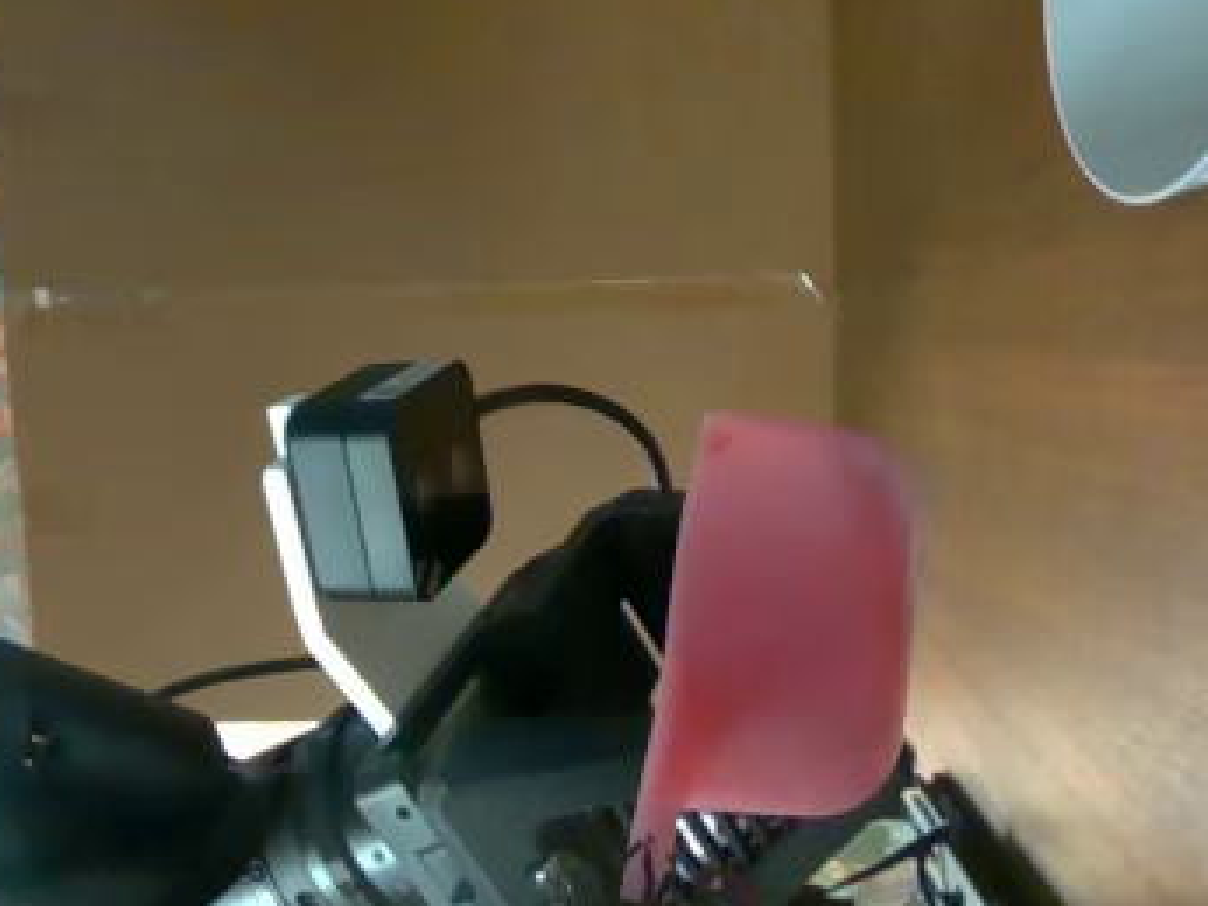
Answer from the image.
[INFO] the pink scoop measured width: 0.023 meters.
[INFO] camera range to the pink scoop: 0.108 meters.
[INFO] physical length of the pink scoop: 0.039 meters.
